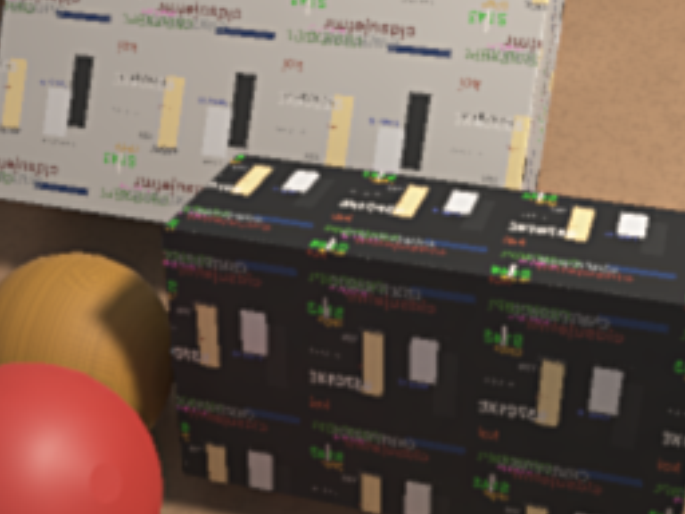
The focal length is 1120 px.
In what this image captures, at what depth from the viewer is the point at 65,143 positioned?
18.49 inches

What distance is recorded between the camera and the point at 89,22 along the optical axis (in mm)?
468

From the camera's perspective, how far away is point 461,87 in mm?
426

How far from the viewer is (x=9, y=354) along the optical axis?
371 mm

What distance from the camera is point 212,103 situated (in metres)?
0.45

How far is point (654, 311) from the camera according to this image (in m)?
0.31

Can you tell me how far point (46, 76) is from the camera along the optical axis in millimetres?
472
